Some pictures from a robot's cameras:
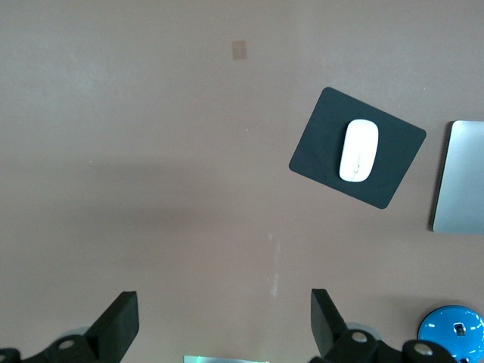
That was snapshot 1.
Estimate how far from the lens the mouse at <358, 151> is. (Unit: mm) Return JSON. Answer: {"estimate_mm": 528}
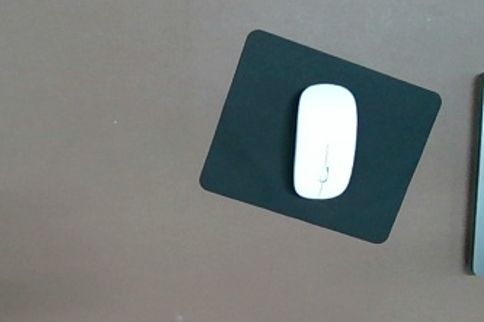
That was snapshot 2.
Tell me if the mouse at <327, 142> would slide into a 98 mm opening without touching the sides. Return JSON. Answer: {"estimate": true}
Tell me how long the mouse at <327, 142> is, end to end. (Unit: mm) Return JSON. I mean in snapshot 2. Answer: {"estimate_mm": 112}
